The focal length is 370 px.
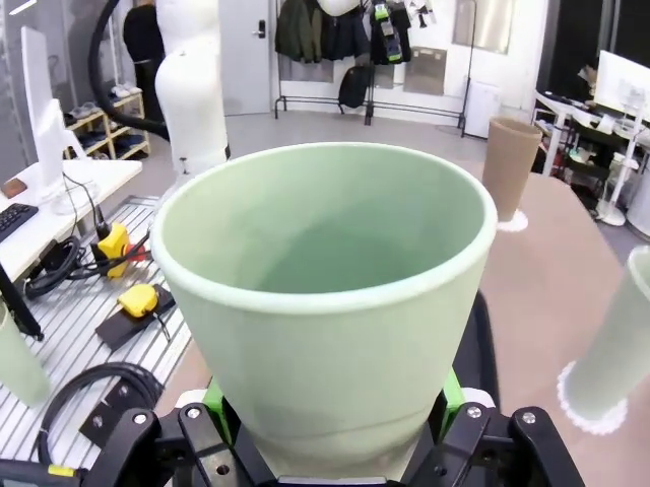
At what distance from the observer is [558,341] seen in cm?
36.3

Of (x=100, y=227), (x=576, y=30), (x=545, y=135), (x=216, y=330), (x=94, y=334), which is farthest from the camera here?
(x=576, y=30)

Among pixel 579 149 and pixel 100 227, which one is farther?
pixel 579 149

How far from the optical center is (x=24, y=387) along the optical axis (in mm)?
390

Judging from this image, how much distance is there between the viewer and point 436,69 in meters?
3.373

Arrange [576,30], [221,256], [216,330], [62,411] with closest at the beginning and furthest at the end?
[216,330] → [221,256] → [62,411] → [576,30]

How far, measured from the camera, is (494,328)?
1.259ft

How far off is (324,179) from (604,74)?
2.900m

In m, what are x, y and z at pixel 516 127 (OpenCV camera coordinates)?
(0.304, -0.203, 0.512)

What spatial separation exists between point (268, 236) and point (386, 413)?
7.0 centimetres

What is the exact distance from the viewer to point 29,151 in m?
2.103

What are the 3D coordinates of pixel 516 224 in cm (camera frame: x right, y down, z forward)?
(31.6, -4.9, 55.6)

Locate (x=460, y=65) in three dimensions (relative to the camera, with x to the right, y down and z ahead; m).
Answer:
(1.382, -1.938, 3.275)

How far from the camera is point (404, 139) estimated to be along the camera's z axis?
10.811ft

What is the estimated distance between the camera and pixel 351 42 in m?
3.175

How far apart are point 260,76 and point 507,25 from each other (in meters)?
2.697

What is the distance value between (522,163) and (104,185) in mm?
952

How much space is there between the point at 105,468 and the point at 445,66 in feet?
13.216

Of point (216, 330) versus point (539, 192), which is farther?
point (539, 192)

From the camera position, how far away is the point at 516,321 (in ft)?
1.282

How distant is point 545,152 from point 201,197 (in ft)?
9.981

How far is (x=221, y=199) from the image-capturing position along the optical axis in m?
0.107

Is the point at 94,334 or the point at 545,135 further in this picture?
the point at 545,135
